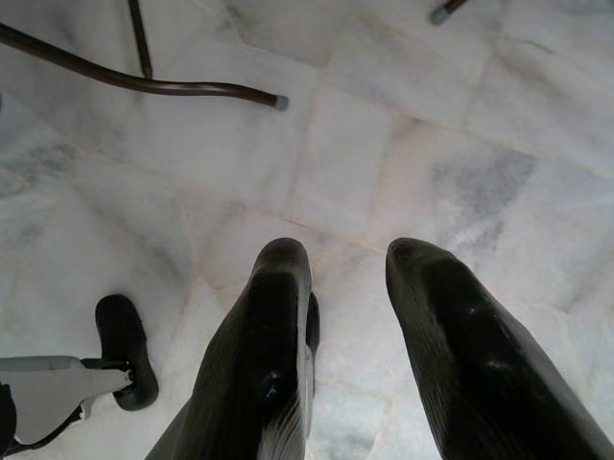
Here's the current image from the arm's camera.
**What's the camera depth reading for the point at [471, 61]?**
The point at [471, 61] lies at roughly 0.701 metres from the camera.

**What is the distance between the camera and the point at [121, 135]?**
The camera is separated from the point at [121, 135] by 0.708 metres.

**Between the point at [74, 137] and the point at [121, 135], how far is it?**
Taking depth into account, the point at [121, 135] and the point at [74, 137] are 0.091 metres apart.

